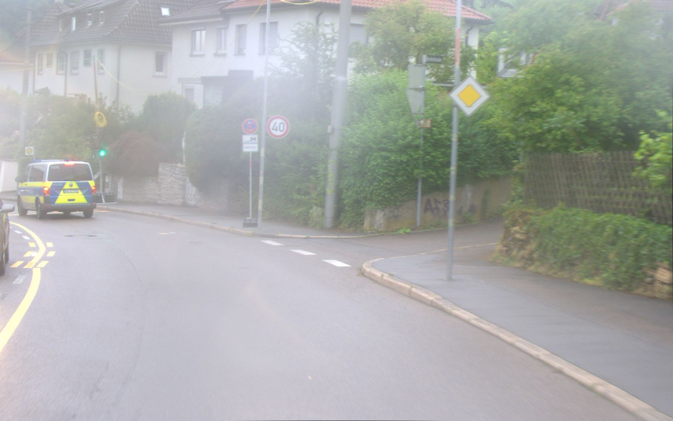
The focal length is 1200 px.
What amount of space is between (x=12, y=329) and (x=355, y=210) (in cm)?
1986

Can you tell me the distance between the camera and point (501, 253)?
2225 centimetres

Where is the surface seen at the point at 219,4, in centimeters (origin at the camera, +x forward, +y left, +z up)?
(5912, 565, 986)

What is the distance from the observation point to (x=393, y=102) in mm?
30233

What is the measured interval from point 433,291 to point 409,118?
14796 mm

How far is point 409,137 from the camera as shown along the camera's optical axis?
2924 centimetres

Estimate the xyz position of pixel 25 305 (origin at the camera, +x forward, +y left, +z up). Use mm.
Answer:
(14240, 3659, -1172)

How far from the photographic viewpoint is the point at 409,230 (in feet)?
95.1

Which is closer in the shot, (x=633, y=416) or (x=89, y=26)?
(x=633, y=416)

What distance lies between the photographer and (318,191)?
35103 millimetres

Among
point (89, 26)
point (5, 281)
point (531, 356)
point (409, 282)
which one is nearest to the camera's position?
point (531, 356)

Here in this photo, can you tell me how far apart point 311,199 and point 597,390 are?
86.8 feet

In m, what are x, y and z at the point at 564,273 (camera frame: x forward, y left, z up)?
(17.98, -3.44, -1.00)

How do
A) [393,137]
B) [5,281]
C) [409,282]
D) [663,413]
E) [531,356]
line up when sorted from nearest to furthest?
1. [663,413]
2. [531,356]
3. [409,282]
4. [5,281]
5. [393,137]

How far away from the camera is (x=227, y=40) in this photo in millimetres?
56838

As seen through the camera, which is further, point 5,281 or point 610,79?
point 610,79

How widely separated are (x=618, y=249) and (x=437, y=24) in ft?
92.1

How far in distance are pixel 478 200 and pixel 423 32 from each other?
14901 mm

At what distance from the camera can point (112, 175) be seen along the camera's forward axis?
164ft

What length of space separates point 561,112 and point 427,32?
2441 centimetres

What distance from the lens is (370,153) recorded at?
29.7 m

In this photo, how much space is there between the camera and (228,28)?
187ft

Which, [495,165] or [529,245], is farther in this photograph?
[495,165]
